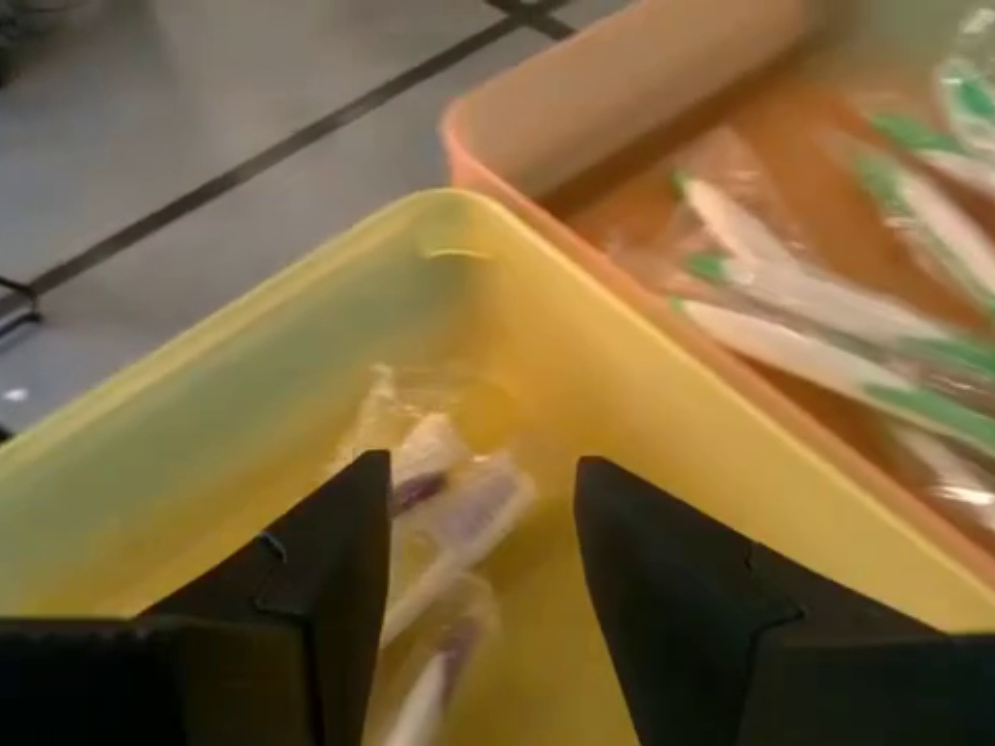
### Shift the hand to face the yellow bin located at (171,498): how much over and up or down, in centimeters? No need to be exact. Digits only. Count right and up as positive.
(-8, -4)

### What forward distance along the gripper's axis separates the fingertips from the yellow bin located at (171,498), in centimeters? No need to be exact. Digits only.
7

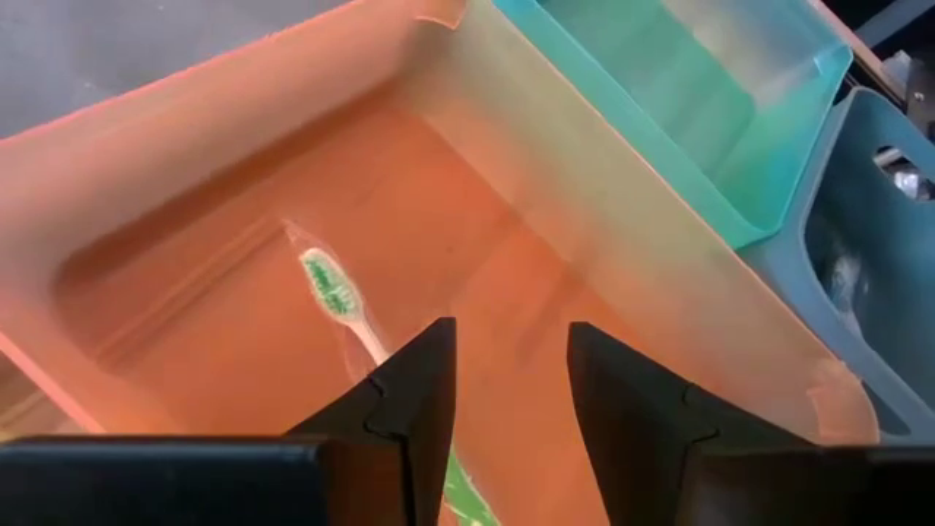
### What forward distance along the gripper's axis separates the fingertips from the green-bristled toothbrush located at (339,292), in centimeters? No need to be exact. Digits only.
7

